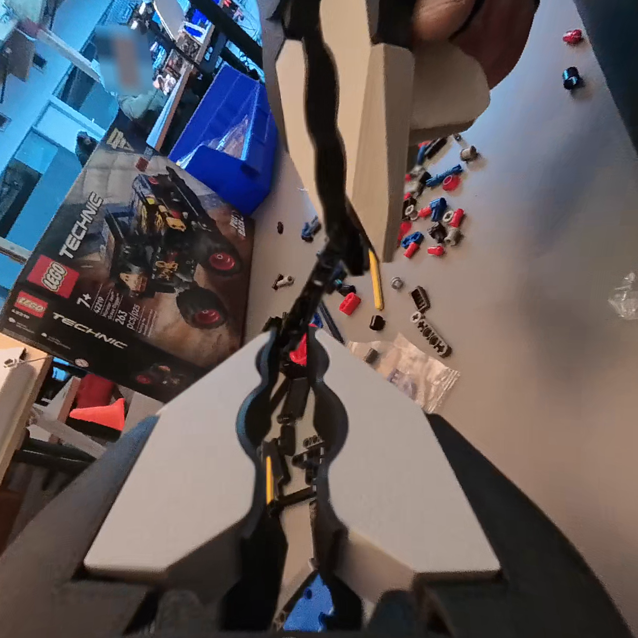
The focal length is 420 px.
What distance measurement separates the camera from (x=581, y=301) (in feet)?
0.619

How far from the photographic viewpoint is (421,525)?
67 millimetres

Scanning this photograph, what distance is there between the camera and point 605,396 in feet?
0.532

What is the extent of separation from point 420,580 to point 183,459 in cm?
4.8

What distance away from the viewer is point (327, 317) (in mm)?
324

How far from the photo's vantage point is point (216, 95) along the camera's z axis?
67.0 centimetres

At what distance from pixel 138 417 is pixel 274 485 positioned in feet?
1.342

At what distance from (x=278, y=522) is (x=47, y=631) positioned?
22.5cm

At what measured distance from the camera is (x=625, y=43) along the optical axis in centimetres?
21.9

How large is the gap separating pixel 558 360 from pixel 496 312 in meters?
0.043

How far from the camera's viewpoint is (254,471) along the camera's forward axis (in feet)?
0.248

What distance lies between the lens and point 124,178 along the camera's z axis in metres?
0.430

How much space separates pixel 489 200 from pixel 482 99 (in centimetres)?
9.7

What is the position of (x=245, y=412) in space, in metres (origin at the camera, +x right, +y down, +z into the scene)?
(-0.018, 0.022, 0.093)

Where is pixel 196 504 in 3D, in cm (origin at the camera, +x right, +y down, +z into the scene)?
(-2.2, 3.3, 6.8)

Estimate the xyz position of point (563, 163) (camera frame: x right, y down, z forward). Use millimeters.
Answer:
(122, -75, 234)

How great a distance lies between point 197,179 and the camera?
0.519m
